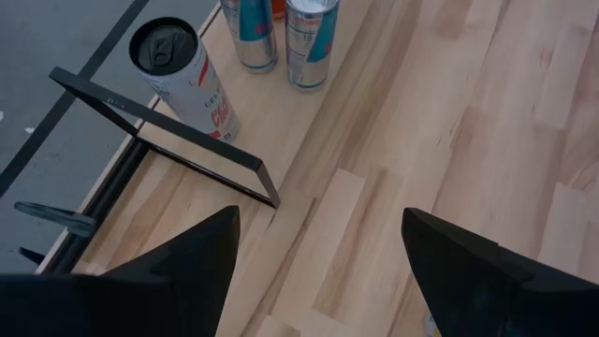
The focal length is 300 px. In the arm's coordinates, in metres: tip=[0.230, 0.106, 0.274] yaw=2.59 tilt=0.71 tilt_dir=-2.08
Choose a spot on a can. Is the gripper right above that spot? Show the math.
Can: pixel (167, 51)
Going straight down, the gripper lands at: (319, 269)
Gap right in the image ≈ -0.117 m
Gap up in the image ≈ 0.151 m
Image right, in the arm's axes = (cos(yaw), sin(yaw)) = (cos(2.59), sin(2.59)) = (-0.852, 0.524)
Image up, in the arm's axes = (-sin(yaw), cos(yaw)) = (-0.524, -0.852)
Move = gap right × image right + gap up × image up = -0.117 × (-0.852, 0.524) + 0.151 × (-0.524, -0.852) = (0.021, -0.190) m
Target = tip + move = (0.230, 0.106) + (0.021, -0.190) = (0.251, -0.084) m
Length of the move = √(0.021² + (-0.190)²) = 0.191 m
Lined up (within 0.02 m)? 0.191 ≥ 0.02, so no
